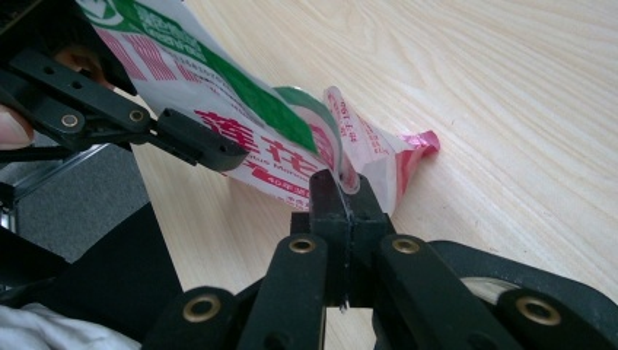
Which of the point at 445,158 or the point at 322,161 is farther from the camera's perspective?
the point at 445,158

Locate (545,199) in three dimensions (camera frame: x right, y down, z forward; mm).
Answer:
(148, 15, 197)

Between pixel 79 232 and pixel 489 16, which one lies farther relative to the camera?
pixel 79 232

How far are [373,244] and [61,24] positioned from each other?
6.02 inches

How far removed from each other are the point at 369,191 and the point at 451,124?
170 mm

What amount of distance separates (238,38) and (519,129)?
0.273 meters

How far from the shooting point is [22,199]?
1178 mm

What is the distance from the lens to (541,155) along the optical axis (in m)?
0.208

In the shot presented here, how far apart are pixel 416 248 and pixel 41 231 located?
140.8 cm

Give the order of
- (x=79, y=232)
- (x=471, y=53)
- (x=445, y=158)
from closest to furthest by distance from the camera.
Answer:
(x=445, y=158) → (x=471, y=53) → (x=79, y=232)

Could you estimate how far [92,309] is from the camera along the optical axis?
0.309 m

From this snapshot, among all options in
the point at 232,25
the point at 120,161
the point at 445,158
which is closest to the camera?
the point at 445,158

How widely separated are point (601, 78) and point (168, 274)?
406 mm

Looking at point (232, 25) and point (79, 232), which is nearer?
point (232, 25)

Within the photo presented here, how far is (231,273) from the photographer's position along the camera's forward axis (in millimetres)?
225

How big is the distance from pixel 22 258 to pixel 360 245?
1.340ft

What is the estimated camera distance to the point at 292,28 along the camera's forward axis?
0.319 meters

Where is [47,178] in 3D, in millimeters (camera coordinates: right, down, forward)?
(-968, 14, 1164)

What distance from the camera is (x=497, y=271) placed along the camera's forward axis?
0.373 ft

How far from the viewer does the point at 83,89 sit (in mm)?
122

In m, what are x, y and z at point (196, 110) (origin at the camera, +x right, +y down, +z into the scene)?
(-0.048, -0.027, 0.134)

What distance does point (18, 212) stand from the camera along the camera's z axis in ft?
3.794

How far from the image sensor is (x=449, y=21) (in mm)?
275
